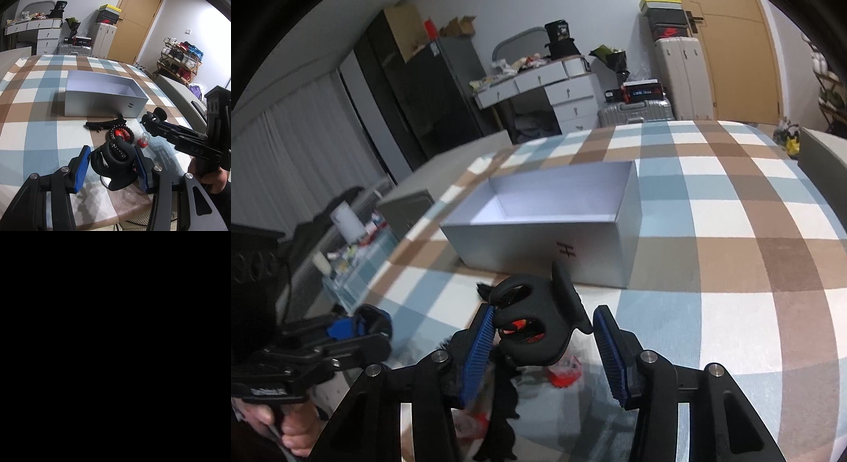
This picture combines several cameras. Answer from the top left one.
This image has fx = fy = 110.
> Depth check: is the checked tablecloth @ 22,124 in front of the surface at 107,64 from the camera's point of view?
yes
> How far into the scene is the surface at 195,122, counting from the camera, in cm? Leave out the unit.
39.7
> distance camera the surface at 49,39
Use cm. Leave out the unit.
107.5
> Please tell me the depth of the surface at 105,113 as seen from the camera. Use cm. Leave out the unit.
23.9
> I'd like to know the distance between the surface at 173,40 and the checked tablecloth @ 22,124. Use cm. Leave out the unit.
196.0
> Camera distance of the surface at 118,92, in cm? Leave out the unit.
33.0
